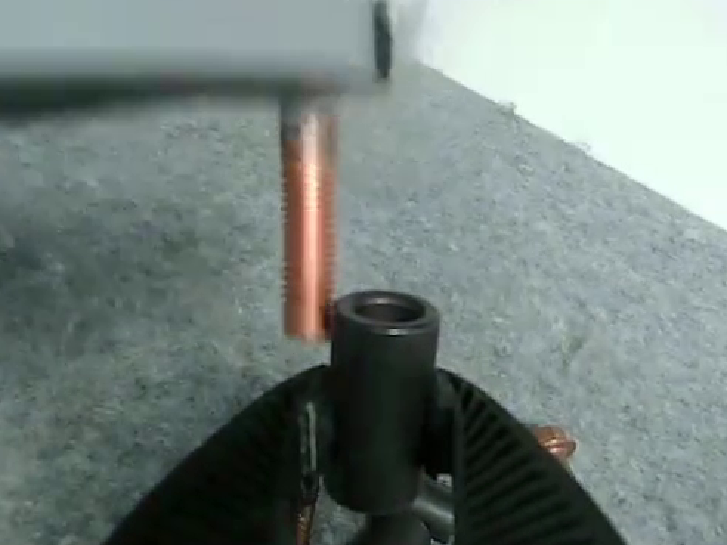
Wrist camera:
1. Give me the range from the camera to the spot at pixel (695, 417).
11.4 in
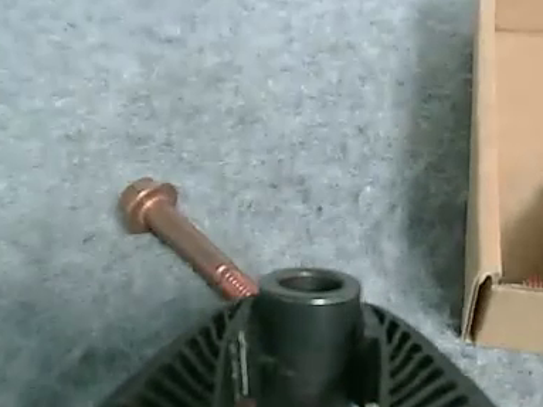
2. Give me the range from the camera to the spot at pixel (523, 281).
7.6 in
